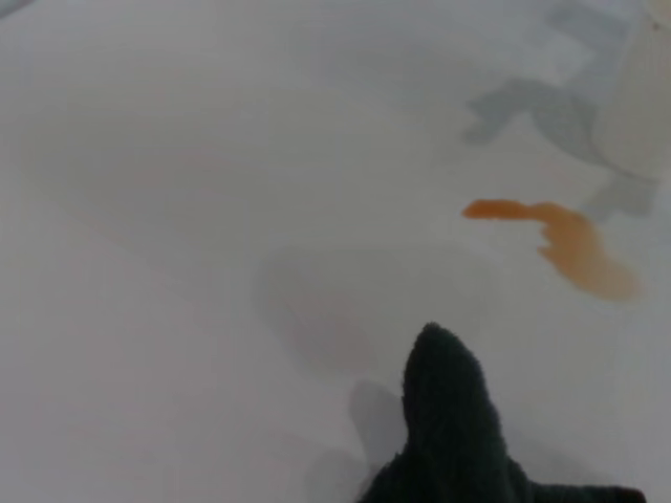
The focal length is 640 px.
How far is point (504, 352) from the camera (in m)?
0.25
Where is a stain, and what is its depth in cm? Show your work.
Pixel: (571, 238)
Endpoints: (497, 199), (637, 286)
Size in the image = sqrt((637 - 497)**2 + (286 - 199)**2) = 165 px
Actual size ~ 7.4 cm
Distance from the camera = focal length * actual size / size in the image = 640 * 7.4 / 165 = 28.7 cm
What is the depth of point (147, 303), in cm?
25.0
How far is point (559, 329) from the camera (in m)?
0.27
